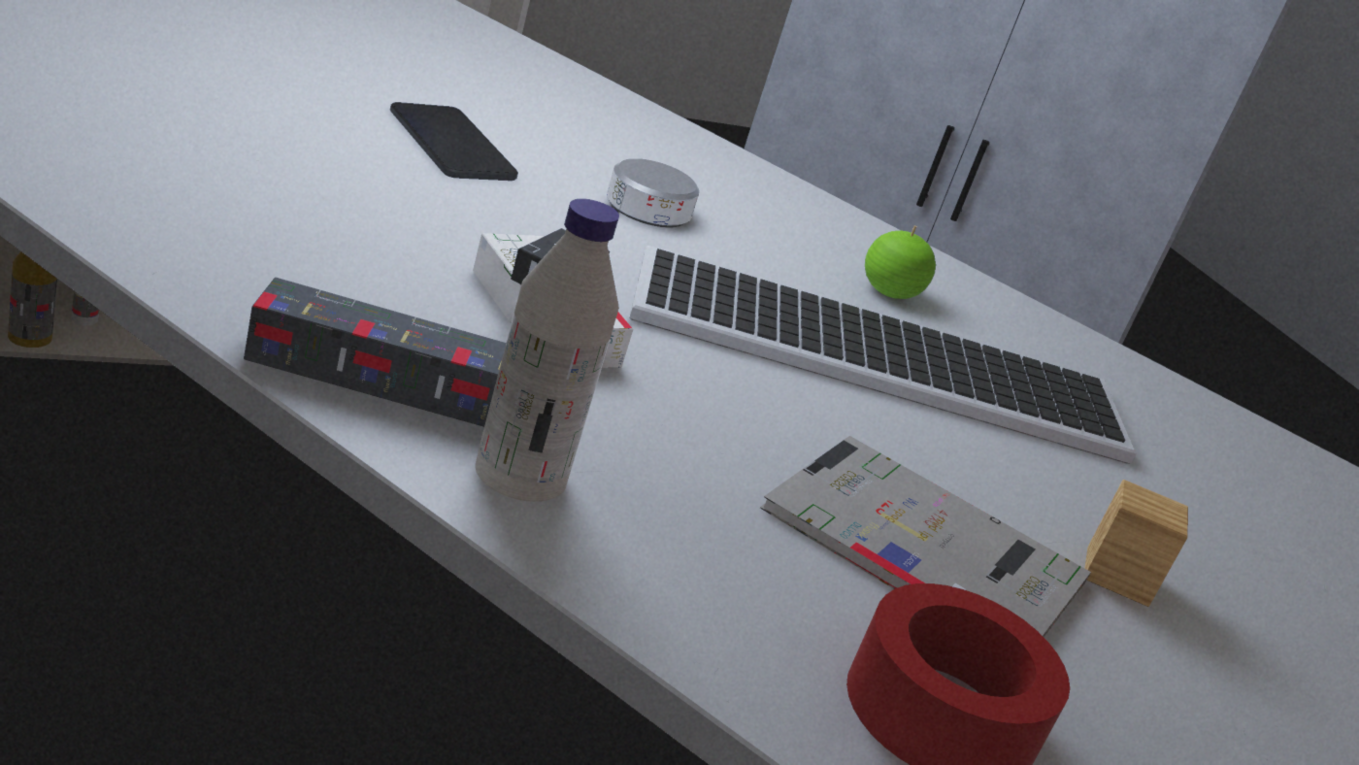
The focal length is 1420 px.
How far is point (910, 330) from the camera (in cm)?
124.8
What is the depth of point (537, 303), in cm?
82.7
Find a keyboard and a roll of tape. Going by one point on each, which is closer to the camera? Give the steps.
Keyboard: at (878, 352), depth ≈ 118.7 cm
Roll of tape: at (969, 654), depth ≈ 84.6 cm
Comparison: 84.6 < 118.7
Closer to the camera: roll of tape
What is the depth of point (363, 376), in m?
0.933
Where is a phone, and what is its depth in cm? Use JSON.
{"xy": [453, 142], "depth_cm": 134.8}
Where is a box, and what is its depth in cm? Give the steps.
Position in the image: (374, 350)
Edges: (361, 391), (384, 308)
Size in pixels = √((384 − 361)² + (391 − 308)²) = 86 px
True size ≈ 5.9 cm
Depth = focal length × true size ÷ size in pixels = 1420 × 5.9 ÷ 86 = 97.4 cm
